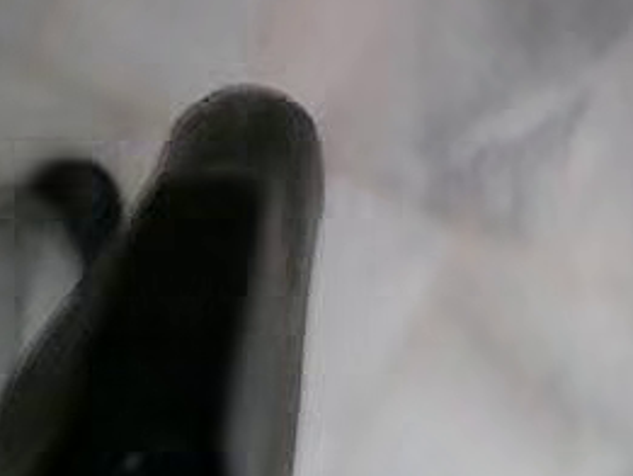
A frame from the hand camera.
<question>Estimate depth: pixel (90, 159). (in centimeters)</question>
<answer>62</answer>
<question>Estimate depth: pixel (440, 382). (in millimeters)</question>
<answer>656</answer>
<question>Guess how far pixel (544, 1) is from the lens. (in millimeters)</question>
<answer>639</answer>
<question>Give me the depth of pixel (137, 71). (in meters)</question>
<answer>0.62</answer>
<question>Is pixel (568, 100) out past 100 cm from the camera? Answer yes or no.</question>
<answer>no</answer>
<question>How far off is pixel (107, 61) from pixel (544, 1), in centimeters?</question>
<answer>29</answer>
